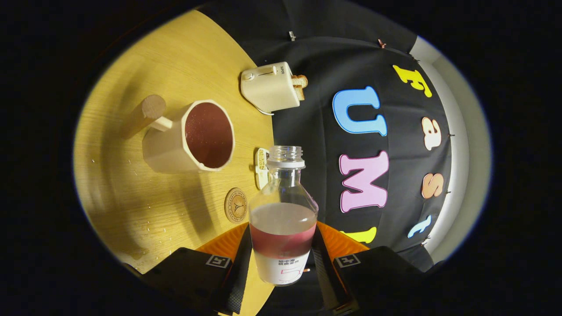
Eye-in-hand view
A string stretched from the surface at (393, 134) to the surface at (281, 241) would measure 84.6cm.
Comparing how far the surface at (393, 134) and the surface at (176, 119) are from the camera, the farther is the surface at (393, 134).
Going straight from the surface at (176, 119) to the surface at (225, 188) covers 21.2cm.
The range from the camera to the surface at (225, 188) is 27.0cm.
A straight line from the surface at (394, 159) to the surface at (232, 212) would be 81.5cm long.
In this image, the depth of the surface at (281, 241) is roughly 9.4cm.
